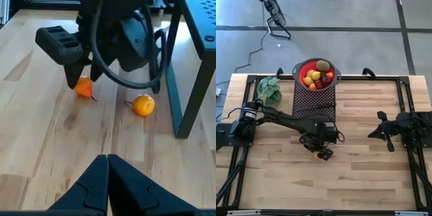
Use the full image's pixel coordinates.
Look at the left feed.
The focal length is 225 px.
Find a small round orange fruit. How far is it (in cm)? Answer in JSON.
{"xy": [144, 105], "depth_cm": 32.7}
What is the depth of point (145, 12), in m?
0.28
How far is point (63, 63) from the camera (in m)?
0.26
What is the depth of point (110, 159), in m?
0.10
